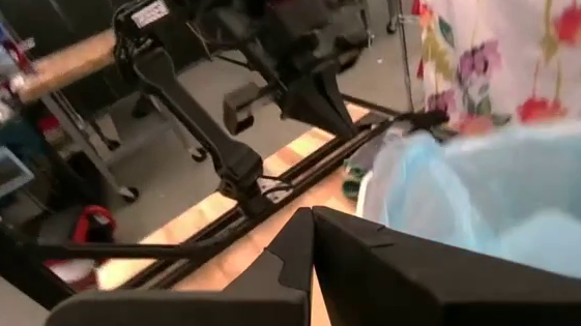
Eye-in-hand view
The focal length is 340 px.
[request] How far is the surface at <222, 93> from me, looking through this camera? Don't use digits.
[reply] three hundred thirty-three centimetres
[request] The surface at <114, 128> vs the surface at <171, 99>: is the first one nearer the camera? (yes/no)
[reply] no
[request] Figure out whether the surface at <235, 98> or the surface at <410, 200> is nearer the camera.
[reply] the surface at <410, 200>
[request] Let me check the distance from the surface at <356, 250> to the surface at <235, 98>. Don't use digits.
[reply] twenty-six centimetres
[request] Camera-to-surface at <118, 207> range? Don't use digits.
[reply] two hundred thirty-three centimetres
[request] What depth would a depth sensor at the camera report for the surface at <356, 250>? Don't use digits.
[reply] seven centimetres
